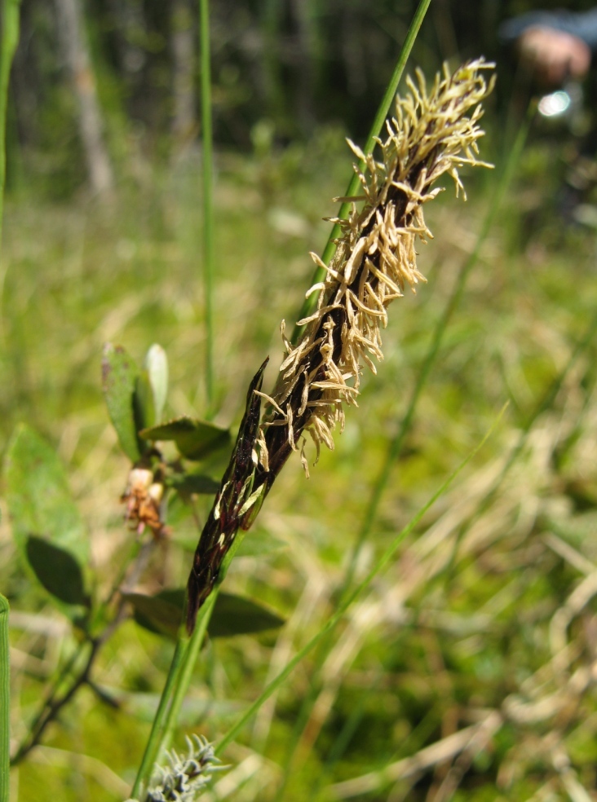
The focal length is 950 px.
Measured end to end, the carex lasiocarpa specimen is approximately 4.9 cm.
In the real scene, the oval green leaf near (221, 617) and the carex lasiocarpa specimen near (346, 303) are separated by 4.2 cm, point to point.
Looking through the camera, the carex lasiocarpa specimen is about 7.2 cm away.
